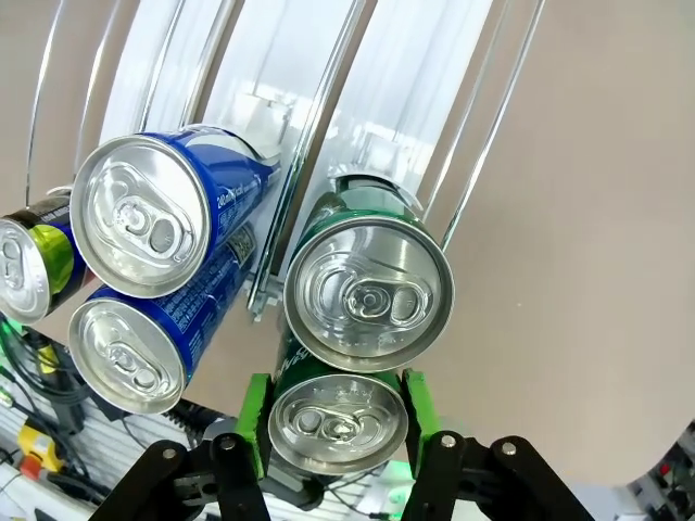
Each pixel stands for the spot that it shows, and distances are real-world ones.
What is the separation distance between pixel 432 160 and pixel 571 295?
155 millimetres

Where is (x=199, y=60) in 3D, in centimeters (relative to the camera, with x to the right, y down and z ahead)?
(-9.1, -12.8, 20.6)

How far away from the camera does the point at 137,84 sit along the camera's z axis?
209 mm

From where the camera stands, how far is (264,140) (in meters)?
0.224

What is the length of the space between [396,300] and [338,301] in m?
0.017

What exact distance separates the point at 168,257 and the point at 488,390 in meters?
0.281

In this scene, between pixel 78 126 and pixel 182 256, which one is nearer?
pixel 182 256

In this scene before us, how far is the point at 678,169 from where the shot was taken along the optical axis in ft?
0.768

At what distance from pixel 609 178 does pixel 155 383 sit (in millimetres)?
303

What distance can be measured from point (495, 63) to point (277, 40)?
13.5 centimetres

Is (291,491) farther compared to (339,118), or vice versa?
(291,491)

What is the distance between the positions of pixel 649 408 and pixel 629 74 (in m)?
0.347

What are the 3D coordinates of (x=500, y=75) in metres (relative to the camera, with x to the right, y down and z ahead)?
(0.096, -0.122, 0.216)

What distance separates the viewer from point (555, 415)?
322mm

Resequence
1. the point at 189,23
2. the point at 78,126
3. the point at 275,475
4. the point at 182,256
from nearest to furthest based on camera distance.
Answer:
the point at 182,256 → the point at 189,23 → the point at 78,126 → the point at 275,475

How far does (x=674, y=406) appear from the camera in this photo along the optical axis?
0.333 meters

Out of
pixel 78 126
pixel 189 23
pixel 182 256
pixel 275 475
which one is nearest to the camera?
pixel 182 256

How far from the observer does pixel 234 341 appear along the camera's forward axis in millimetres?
286

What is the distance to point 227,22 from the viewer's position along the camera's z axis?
19.9cm

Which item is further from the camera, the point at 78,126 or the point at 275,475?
the point at 275,475

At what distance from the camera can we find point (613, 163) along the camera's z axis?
23.5cm

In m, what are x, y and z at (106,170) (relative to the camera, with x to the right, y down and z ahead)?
(-0.073, -0.030, 0.102)

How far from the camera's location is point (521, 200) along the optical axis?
0.247 m
